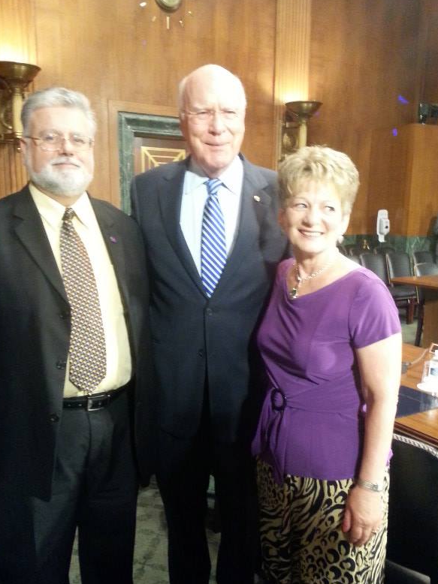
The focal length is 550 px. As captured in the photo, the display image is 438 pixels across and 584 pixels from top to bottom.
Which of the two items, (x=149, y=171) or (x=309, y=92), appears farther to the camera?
(x=309, y=92)

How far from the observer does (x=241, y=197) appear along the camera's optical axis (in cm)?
175

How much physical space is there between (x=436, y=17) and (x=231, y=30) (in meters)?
4.10

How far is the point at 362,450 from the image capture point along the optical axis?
1349mm

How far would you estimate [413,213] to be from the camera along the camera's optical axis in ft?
28.2

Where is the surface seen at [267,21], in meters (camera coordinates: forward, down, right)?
(7.00, -3.35, 0.60)

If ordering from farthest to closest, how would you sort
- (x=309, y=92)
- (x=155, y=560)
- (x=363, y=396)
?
(x=309, y=92), (x=155, y=560), (x=363, y=396)

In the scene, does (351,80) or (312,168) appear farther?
(351,80)

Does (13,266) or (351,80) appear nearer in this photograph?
(13,266)

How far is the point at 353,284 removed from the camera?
4.37 feet

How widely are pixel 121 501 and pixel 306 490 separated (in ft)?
2.14

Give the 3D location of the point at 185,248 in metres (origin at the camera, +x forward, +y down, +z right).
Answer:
(1.68, -0.13, -0.10)

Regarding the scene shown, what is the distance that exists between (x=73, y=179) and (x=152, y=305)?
0.45 metres

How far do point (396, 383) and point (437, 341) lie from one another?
476 centimetres

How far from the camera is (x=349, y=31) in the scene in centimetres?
801

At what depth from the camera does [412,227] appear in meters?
8.60

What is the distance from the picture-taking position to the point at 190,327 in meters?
1.67

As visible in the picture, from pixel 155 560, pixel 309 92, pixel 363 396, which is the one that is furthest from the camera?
pixel 309 92

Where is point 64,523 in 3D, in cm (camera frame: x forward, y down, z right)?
(162, 69, -46)

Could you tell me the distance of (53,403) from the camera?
4.88 ft

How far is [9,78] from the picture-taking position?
5.08 metres

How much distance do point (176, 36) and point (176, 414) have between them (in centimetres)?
568

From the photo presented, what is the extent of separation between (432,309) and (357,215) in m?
3.34
